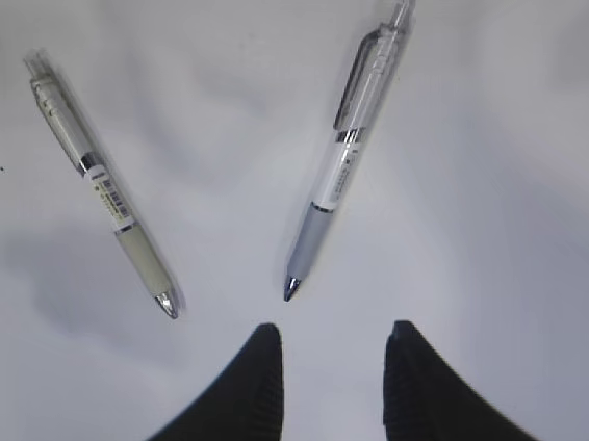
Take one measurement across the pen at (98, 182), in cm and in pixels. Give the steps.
Physical span: about 15.2 cm
Opposite edges: (28, 55), (173, 318)
Span in pixels = sqrt((173 - 28)^2 + (318 - 55)^2) = 300 px
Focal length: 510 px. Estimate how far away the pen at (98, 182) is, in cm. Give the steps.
Depth = focal length * physical span / span in pixels = 510 * 15.2 / 300 = 25.8 cm
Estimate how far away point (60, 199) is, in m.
0.279
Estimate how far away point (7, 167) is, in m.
0.281
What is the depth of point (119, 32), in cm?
24.2
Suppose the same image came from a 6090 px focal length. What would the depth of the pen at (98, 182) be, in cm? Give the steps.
Depth = focal length * physical span / span in pixels = 6090 * 15.2 / 300 = 308.6 cm
